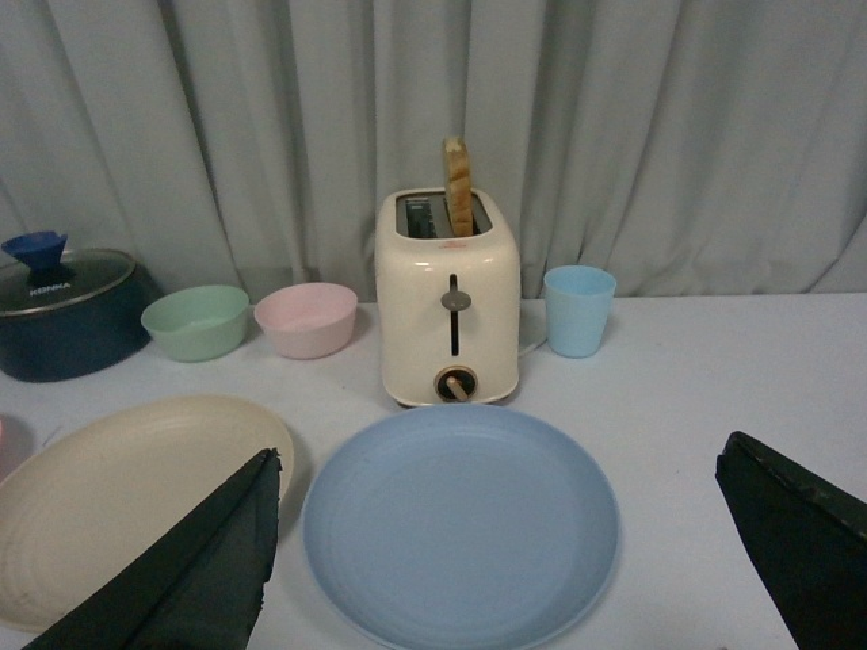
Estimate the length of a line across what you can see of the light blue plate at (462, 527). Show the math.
Real size ≈ 21.7 cm
Opposite edges: (304, 527), (618, 527)
Size in pixels = 618 − 304 = 314 px
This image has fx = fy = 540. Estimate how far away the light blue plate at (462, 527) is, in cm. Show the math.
Distance from the camera = focal length × real size / size in pixels = 540 × 21.7 / 314 = 37.3 cm
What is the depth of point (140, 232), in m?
0.622
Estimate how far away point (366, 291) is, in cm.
68.3
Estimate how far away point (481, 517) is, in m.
0.399
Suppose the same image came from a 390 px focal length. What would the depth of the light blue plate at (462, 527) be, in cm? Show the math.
Distance from the camera = focal length × real size / size in pixels = 390 × 21.7 / 314 = 27.0 cm
